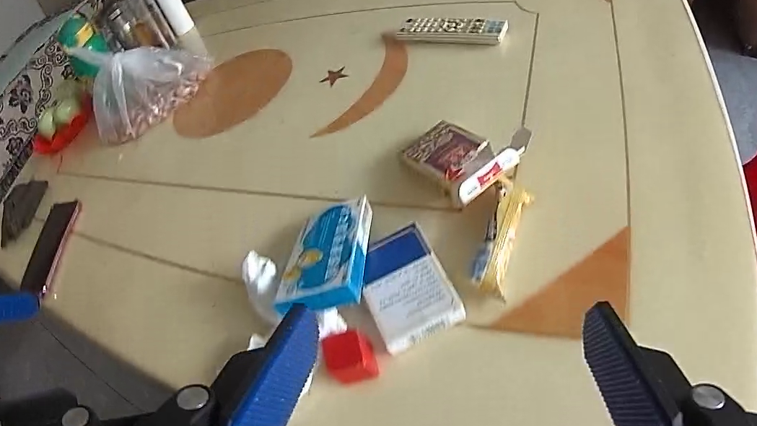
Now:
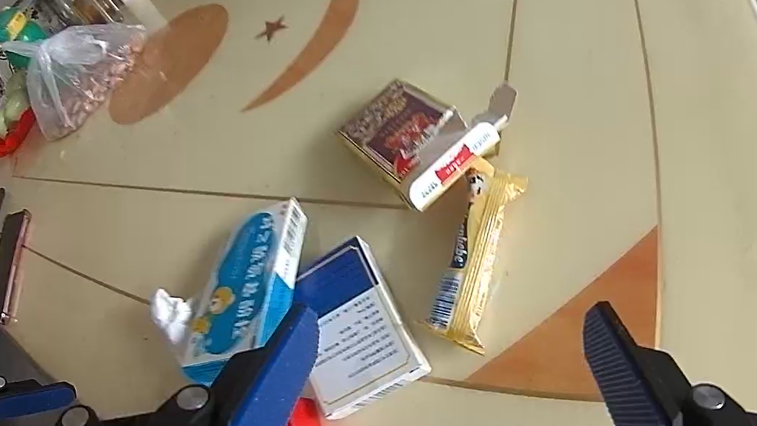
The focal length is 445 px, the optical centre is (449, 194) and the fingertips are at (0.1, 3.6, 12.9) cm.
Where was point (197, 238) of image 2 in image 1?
[271, 226]
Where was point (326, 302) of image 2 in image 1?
[389, 265]
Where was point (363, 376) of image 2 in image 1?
[417, 315]
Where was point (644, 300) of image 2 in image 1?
[619, 274]
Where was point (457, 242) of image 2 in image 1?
[489, 225]
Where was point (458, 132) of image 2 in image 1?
[490, 156]
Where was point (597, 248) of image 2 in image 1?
[585, 238]
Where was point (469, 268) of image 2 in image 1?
[497, 243]
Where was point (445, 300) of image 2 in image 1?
[480, 262]
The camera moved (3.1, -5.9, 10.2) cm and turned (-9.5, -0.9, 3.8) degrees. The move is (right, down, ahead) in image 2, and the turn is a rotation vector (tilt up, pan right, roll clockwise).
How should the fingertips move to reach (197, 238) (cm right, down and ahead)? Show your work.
Same point in image 1: (271, 226)
Lens distortion: too large to triangulate
Depth by eye ≈ 30.8 cm
Right of the camera ≈ -19.8 cm
Down from the camera ≈ 3.5 cm
From the fingertips = (right, down, depth) − fingertips = (-19.8, 3.5, 30.8) − (0.1, 3.6, 12.9) = (-19.9, -0.1, 17.9) cm
Would closing now pinch that exact spot? no
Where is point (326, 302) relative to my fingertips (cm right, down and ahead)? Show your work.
Same point in image 1: (389, 265)
Lens distortion: small
Corrected for the turn = (389, 265) rotated by (9.5, 0.9, -3.8) degrees = (399, 194)
Disparity in y = 194 − 302 = -108 px
Pixels from centre = 194 − 194 = 0 px
Depth = (focal length × move down − pixels from centre × move ahead) / disparity = (445 × (-5.9) − 0 × 10.2) / (-108) = (-2625.5 − 0) / (-108) = -2625.5 / (-108) = 24.3 cm
Right of the camera ≈ -7.1 cm
Down from the camera ≈ 6.2 cm
From the fingertips = (right, down, depth) − fingertips = (-7.1, 6.2, 24.3) − (0.1, 3.6, 12.9) = (-7.2, 2.6, 11.4) cm
Would closing now pinch that exact spot? no
